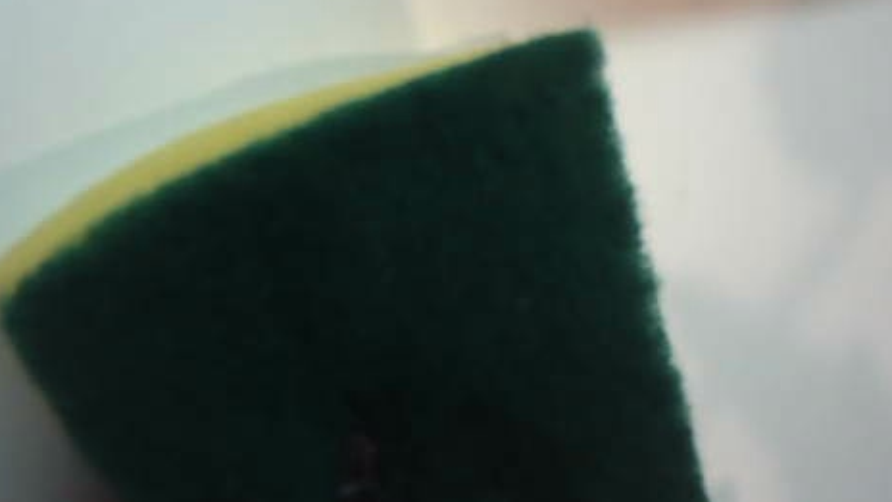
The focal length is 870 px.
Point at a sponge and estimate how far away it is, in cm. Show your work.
Position in the image: (395, 258)
Endpoints: (82, 448), (657, 306)
Size in pixels = √((657 − 82)² + (448 − 306)²) = 592 px
True size ≈ 6.8 cm
Depth = focal length × true size / size in pixels = 870 × 6.8 / 592 = 10.0 cm
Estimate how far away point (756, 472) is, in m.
0.149
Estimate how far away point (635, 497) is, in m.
0.105
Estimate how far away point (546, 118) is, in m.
0.102
